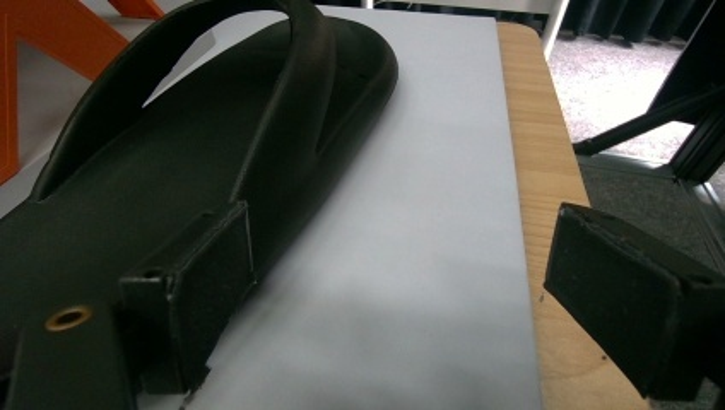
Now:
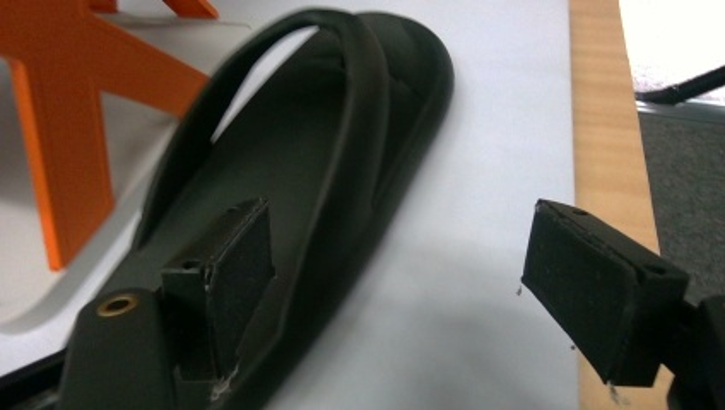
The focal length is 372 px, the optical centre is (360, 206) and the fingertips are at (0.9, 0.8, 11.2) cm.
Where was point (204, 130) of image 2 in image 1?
[134, 92]
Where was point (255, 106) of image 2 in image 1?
[197, 81]
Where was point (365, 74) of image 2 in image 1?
[312, 38]
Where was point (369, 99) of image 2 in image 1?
[316, 61]
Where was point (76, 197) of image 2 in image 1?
out of view
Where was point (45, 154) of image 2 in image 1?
out of view
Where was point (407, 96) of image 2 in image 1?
[351, 78]
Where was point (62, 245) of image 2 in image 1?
out of view
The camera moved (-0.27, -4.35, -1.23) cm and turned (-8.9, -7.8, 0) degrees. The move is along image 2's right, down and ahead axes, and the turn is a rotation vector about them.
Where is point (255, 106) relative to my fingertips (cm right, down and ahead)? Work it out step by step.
Same point in image 1: (197, 81)
Lens distortion: small
Without the rotation = (197, 81) rotated by (8.9, 7.8, 0) degrees = (246, 21)
Parallax in y = 21 − 106 = -85 px
Pixels from centre = 21 − 206 = -185 px
Depth = (focal length × move down − pixels from centre × move ahead) ÷ parallax = (372 × (-4.35) − (-185) × (-1.23)) ÷ (-85) = (-1618.2 − 227.55) ÷ (-85) = -1845.75 ÷ (-85) = 21.7 cm
Right of the camera = (x − centre x) × depth ÷ focal length = (255 − 360) × 21.7 ÷ 372 = -6.1 cm
Down from the camera = (y − centre y) × depth ÷ focal length = (106 − 206) × 21.7 ÷ 372 = -5.8 cm
From the fingertips = (right, down, depth) − fingertips = (-6.1, -5.8, 21.7) − (0.9, 0.8, 11.2) = (-7.0, -6.6, 10.5) cm
Is that point where the fingertips would close? no
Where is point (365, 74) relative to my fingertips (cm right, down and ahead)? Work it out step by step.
Same point in image 1: (312, 38)
Lens distortion: small
Without the rotation = (312, 38) rotated by (8.9, 7.8, 0) degrees = (361, -36)
Parallax in y = -36 − 74 = -110 px
Pixels from centre = -36 − 206 = -242 px
Depth = (focal length × move down − pixels from centre × move ahead) ÷ parallax = (372 × (-4.35) − (-242) × (-1.23)) ÷ (-110) = (-1618.2 − 297.66) ÷ (-110) = -1915.86 ÷ (-110) = 17.4 cm
Right of the camera = (x − centre x) × depth ÷ focal length = (365 − 360) × 17.4 ÷ 372 = 0.2 cm
Down from the camera = (y − centre y) × depth ÷ focal length = (74 − 206) × 17.4 ÷ 372 = -6.2 cm
From the fingertips = (right, down, depth) − fingertips = (0.2, -6.2, 17.4) − (0.9, 0.8, 11.2) = (-0.7, -7.0, 6.2) cm
Is that point where the fingertips would close? no
